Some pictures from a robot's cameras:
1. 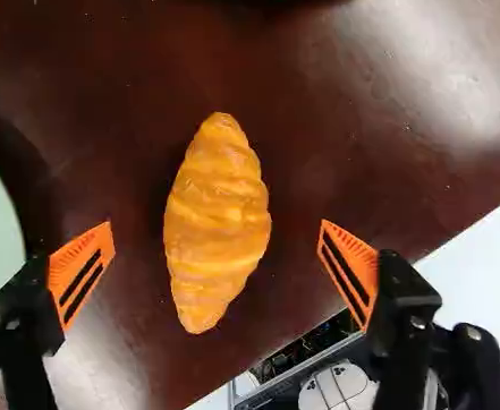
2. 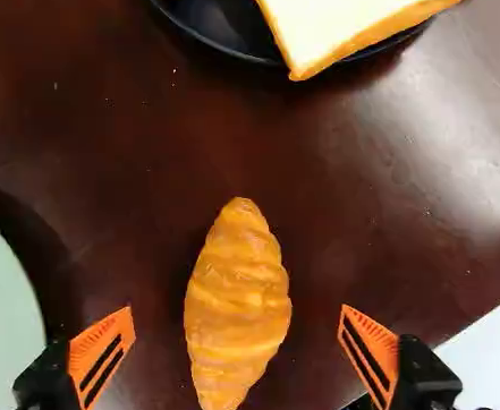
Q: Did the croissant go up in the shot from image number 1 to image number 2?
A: No.
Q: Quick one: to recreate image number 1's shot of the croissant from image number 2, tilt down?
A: Yes.
